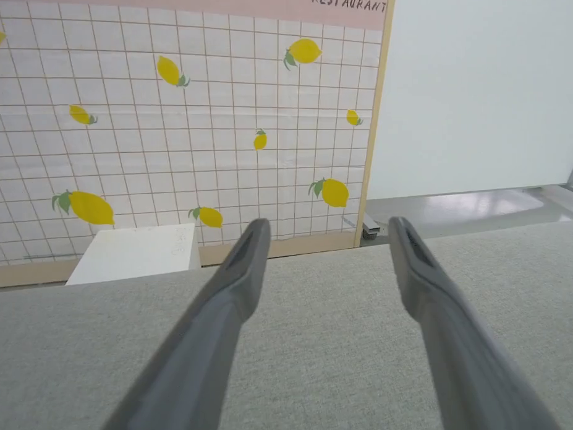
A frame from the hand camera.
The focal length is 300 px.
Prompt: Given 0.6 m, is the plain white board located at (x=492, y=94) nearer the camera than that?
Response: No.

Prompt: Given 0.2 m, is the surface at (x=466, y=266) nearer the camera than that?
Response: No.

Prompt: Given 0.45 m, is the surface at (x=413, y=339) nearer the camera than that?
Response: Yes.

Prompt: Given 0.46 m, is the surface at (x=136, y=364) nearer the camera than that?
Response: Yes.

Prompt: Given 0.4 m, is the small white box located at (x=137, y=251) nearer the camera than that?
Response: No.

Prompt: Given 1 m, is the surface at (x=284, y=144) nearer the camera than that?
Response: Yes.

